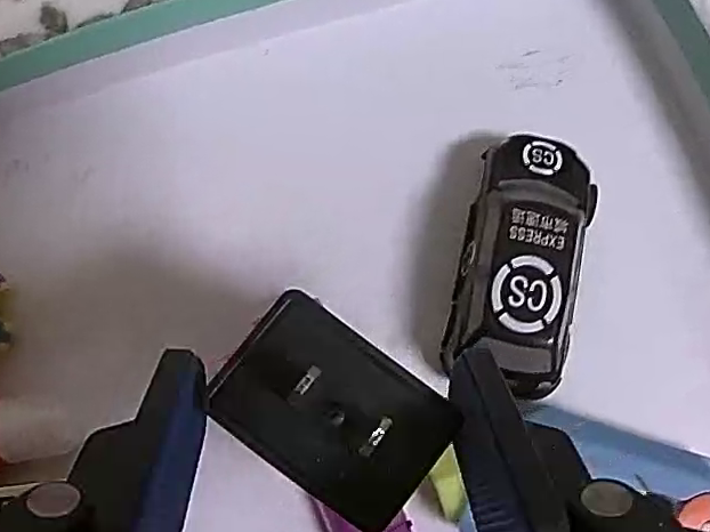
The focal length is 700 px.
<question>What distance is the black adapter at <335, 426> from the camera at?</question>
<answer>~4.5 in</answer>
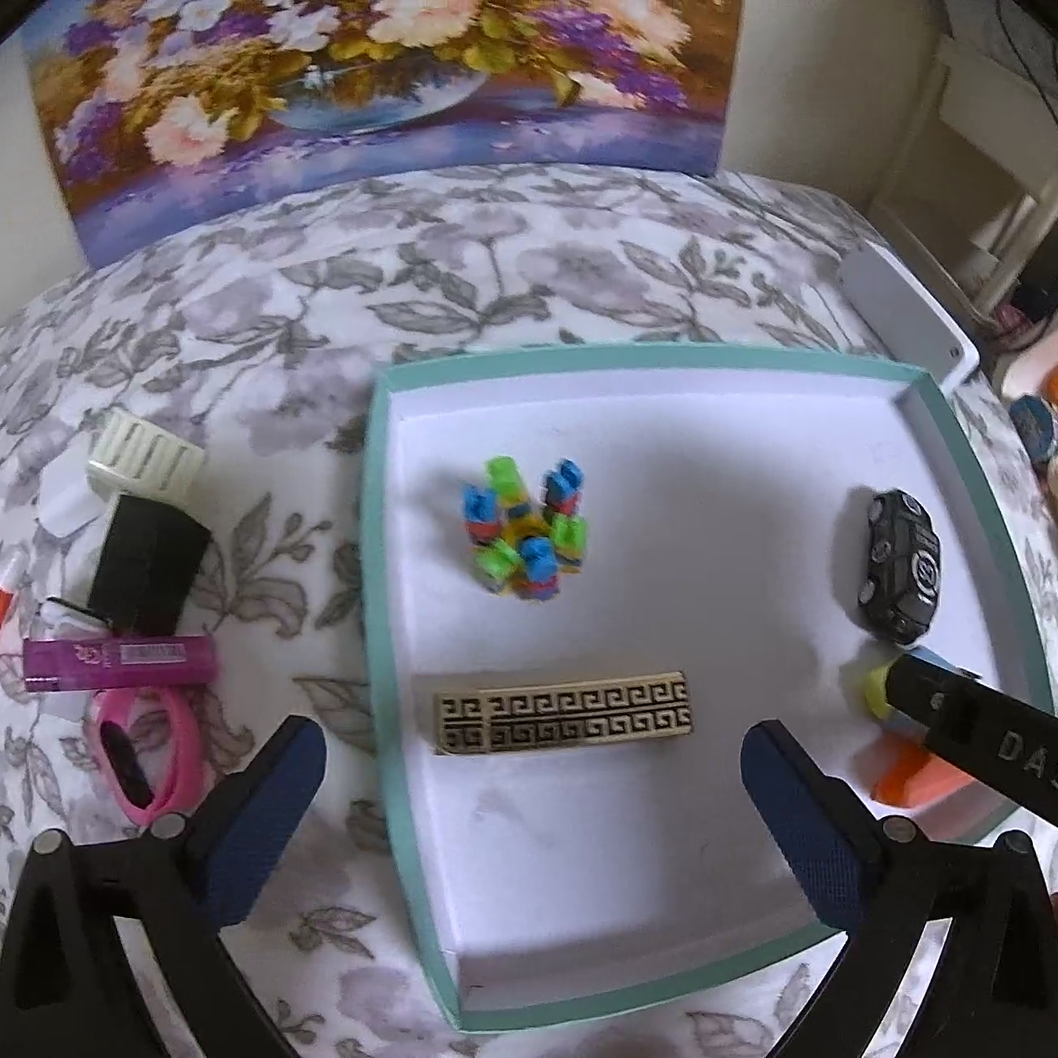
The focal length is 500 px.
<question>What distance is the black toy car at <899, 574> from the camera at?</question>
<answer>~6.2 in</answer>
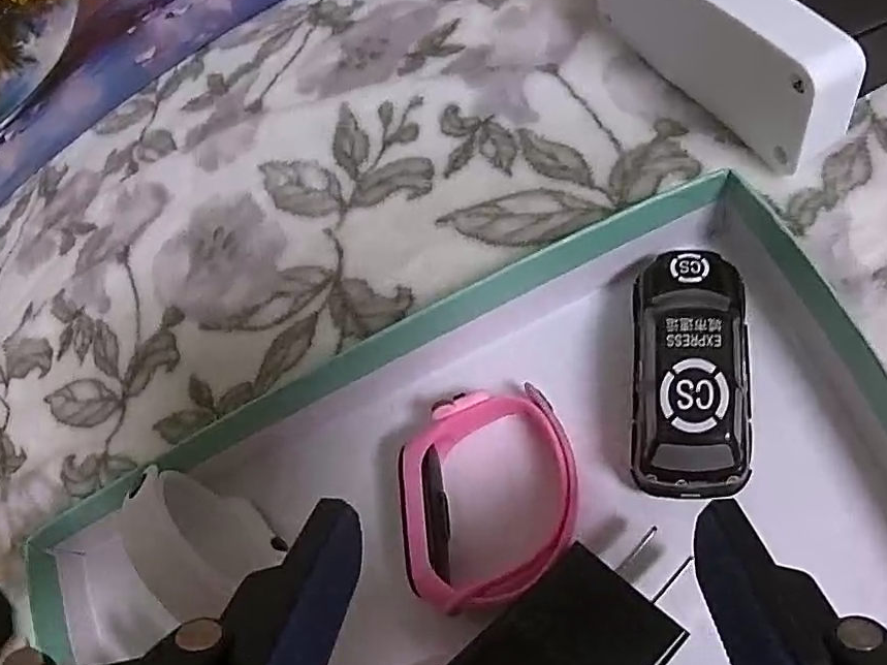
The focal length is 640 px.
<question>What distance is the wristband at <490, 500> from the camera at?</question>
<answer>~7.2 in</answer>
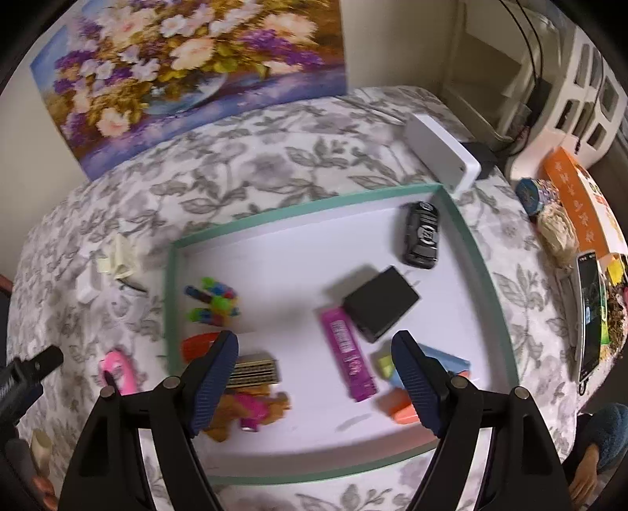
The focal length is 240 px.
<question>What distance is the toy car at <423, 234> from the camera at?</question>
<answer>~7.7 in</answer>
